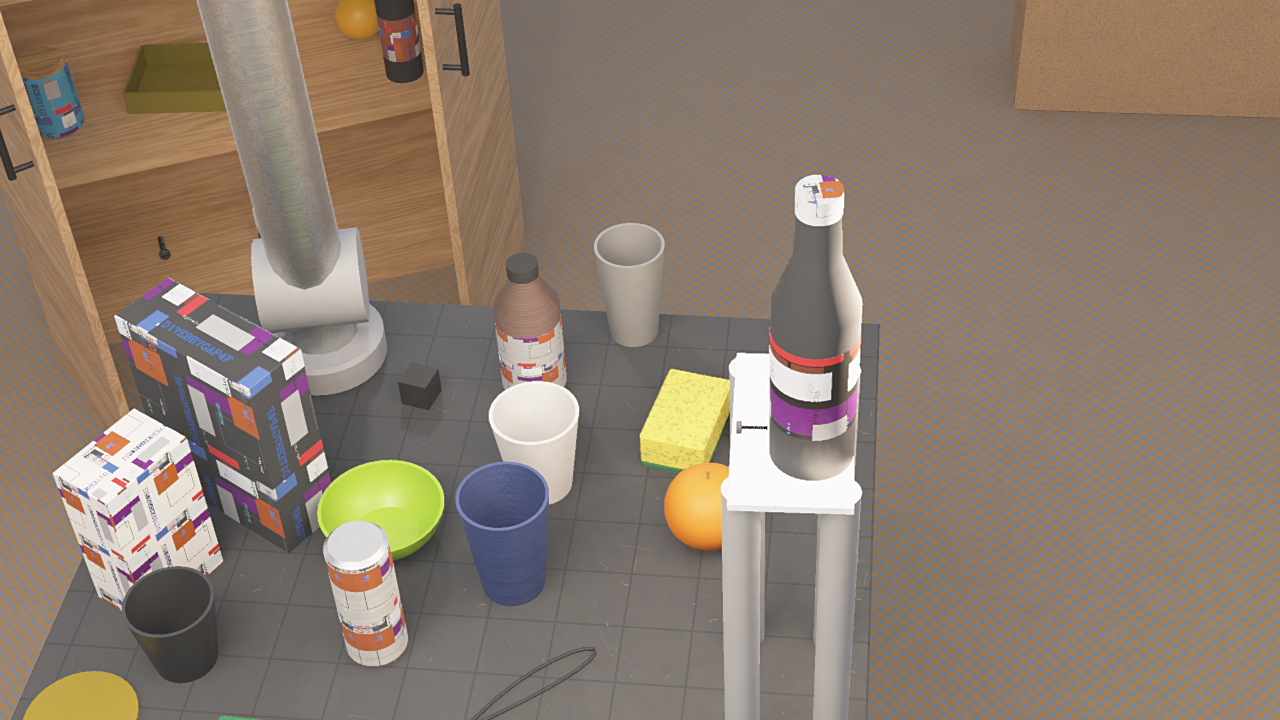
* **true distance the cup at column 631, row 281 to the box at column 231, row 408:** 0.42m.
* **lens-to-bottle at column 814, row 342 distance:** 1.18m.
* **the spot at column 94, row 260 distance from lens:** 3.11m.
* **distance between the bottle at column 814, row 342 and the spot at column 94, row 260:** 2.20m.
